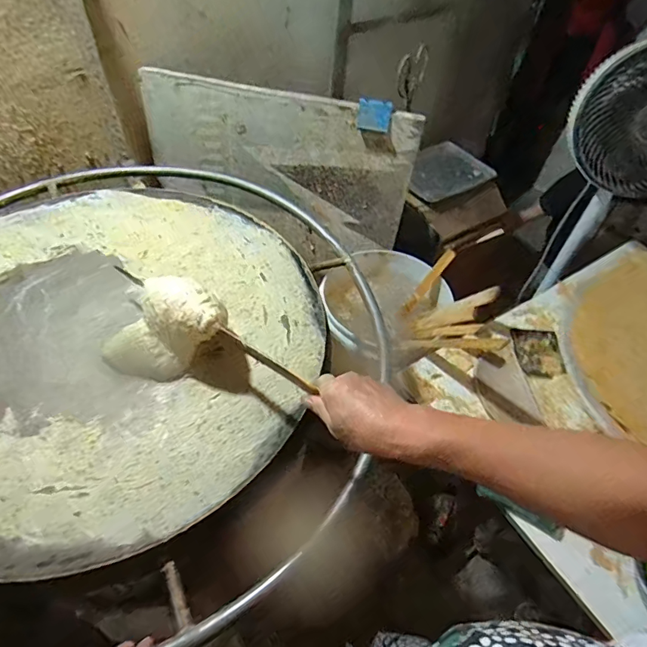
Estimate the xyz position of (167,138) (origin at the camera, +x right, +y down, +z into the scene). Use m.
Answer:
(-0.350, -0.415, 1.029)

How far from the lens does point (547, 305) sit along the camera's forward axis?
38.23 inches

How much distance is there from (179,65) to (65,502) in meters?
0.926

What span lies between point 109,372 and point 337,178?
68.0 centimetres

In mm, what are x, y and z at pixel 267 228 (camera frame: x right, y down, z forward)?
(-99, -168, 815)

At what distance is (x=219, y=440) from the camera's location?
554 mm

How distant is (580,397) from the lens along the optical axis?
0.844 metres

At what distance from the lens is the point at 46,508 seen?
1.621 feet

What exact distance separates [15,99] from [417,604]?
1.466m

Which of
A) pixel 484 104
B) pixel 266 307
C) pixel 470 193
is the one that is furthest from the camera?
pixel 484 104

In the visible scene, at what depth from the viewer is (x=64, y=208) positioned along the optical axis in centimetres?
80.3

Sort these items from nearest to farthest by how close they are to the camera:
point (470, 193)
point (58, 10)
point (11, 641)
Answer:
1. point (58, 10)
2. point (11, 641)
3. point (470, 193)

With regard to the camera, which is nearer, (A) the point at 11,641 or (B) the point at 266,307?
(B) the point at 266,307

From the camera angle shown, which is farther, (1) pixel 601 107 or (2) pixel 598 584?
(1) pixel 601 107

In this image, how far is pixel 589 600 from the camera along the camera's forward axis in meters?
0.636

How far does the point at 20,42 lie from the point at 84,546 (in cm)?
86.0

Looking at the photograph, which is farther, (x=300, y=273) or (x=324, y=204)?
(x=324, y=204)

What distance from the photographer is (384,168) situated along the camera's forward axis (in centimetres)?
102.2

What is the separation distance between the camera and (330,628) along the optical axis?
3.869 feet

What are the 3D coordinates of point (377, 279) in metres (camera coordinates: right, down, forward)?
(0.130, -0.105, 1.101)

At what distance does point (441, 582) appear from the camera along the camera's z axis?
3.987ft

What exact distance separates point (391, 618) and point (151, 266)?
1.070m

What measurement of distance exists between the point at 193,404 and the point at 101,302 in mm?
229
